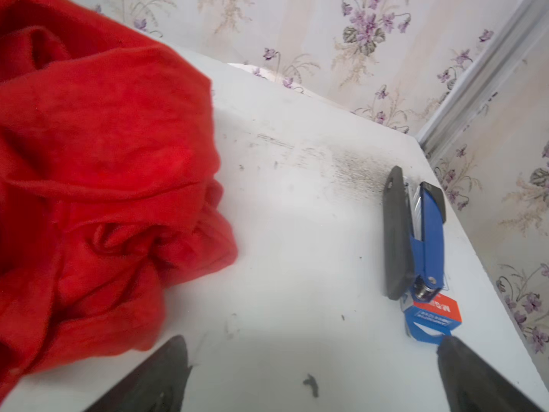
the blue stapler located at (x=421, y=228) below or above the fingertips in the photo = above
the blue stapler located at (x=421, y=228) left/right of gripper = right
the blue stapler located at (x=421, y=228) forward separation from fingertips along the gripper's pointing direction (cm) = 15
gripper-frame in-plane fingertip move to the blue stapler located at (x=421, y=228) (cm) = right: 11, then down: 5
